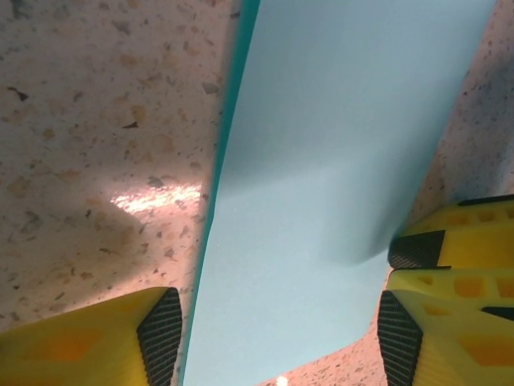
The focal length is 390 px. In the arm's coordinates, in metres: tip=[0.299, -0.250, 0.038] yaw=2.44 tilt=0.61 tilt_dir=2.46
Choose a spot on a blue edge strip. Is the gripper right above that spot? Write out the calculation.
Blue edge strip: pixel (245, 28)
Spot straight below the gripper: (225, 245)
Gap right in the picture ≈ 0.009 m
Gap up in the picture ≈ 0.060 m
Picture right, in the arm's axes = (cos(yaw), sin(yaw)) = (cos(2.44), sin(2.44)) = (-0.764, 0.645)
Picture up, in the arm's axes = (-sin(yaw), cos(yaw)) = (-0.645, -0.764)
Move = gap right × picture right + gap up × picture up = 0.009 × (-0.764, 0.645) + 0.060 × (-0.645, -0.764) = (-0.046, -0.040) m
Goal = tip + move = (0.299, -0.250) + (-0.046, -0.040) = (0.253, -0.290) m
Distance to move = √((-0.046)² + (-0.040)²) = 0.061 m
Lined up (within 0.02 m)? 0.061 ≥ 0.02, so no
